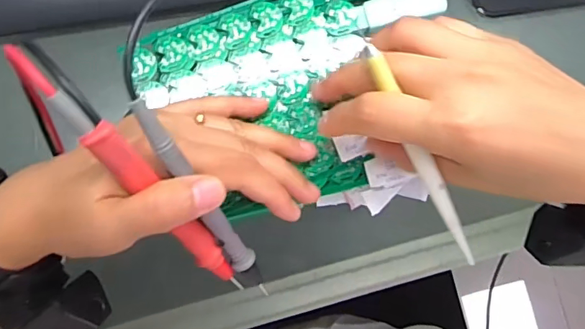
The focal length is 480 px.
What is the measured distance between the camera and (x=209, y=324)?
36.6cm

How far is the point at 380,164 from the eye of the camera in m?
0.283

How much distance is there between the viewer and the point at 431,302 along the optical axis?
2.221 ft

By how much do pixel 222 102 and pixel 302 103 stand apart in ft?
0.160

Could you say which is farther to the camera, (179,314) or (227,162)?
(179,314)

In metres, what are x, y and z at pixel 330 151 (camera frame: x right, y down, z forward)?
(0.022, -0.008, 0.285)

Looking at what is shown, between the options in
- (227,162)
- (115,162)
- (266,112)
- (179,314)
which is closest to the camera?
(115,162)

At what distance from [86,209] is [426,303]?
1.898 feet

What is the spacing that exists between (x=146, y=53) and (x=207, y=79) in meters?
0.040

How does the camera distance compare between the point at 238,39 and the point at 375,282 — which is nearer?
the point at 238,39

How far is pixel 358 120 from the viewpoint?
225mm

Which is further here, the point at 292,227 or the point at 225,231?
the point at 292,227

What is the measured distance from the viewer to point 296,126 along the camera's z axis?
0.942 feet

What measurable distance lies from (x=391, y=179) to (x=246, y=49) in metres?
0.119

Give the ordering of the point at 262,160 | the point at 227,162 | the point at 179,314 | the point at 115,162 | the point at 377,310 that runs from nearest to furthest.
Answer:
the point at 115,162 < the point at 227,162 < the point at 262,160 < the point at 179,314 < the point at 377,310

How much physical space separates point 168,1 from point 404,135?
9.78 inches

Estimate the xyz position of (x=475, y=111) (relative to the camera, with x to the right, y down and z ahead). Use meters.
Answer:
(0.080, -0.023, 0.207)

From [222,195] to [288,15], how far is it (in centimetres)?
13.5

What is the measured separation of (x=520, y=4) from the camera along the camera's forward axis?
1.378ft

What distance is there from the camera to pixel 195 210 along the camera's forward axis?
0.681ft

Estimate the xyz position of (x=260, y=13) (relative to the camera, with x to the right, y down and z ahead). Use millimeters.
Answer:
(-20, -93, 293)

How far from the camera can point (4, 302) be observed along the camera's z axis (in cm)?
25.3

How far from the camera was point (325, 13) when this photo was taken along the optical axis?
11.60 inches
